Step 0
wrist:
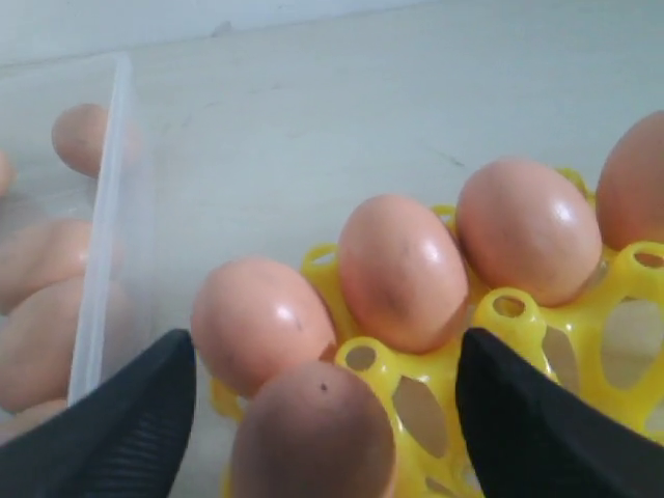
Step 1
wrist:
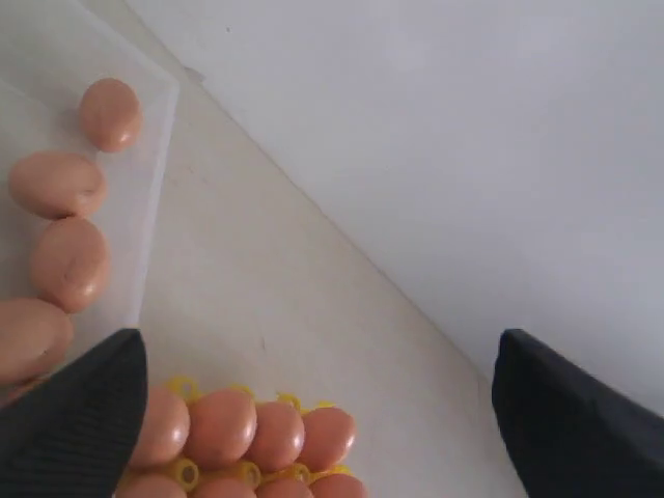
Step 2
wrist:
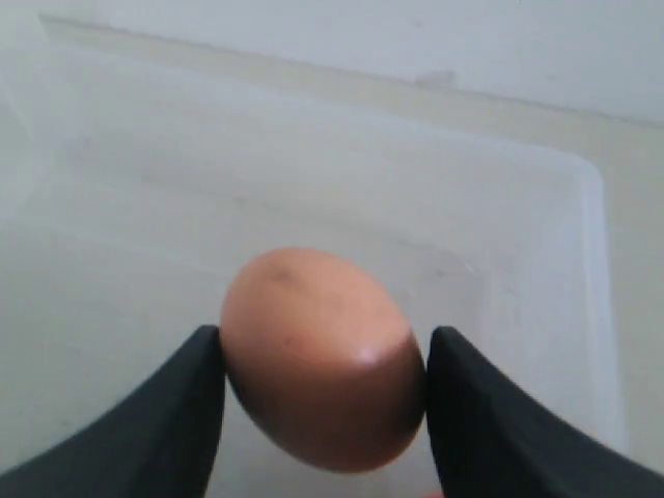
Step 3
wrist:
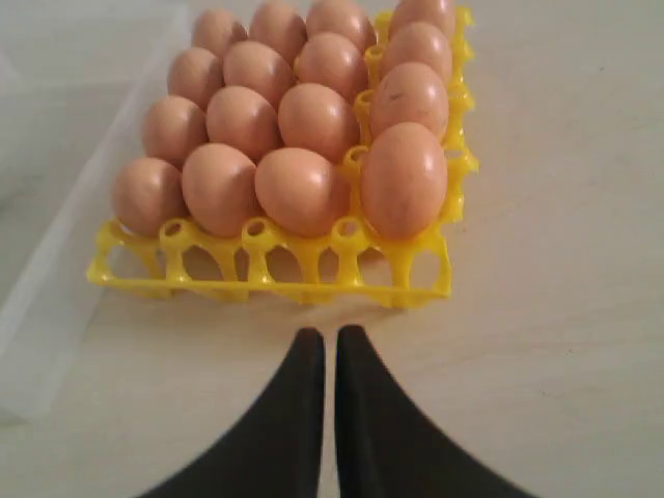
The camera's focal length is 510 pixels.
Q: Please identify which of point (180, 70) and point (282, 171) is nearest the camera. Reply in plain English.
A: Of point (180, 70) and point (282, 171), nearest the camera position is point (282, 171).
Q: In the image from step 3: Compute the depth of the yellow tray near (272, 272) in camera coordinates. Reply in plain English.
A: The camera is separated from the yellow tray near (272, 272) by 28.7 cm.
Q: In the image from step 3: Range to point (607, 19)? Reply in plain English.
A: Point (607, 19) appears at a camera distance of 38.4 cm.
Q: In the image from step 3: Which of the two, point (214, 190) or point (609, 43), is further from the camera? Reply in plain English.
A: Of point (214, 190) and point (609, 43), the more distant from the viewpoint is point (609, 43).
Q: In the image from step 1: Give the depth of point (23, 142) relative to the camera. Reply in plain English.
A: The z-distance from the camera to point (23, 142) is 34.9 cm.
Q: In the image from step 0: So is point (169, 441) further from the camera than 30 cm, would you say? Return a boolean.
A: false
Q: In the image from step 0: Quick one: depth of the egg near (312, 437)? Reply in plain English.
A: The camera is separated from the egg near (312, 437) by 9.9 cm.
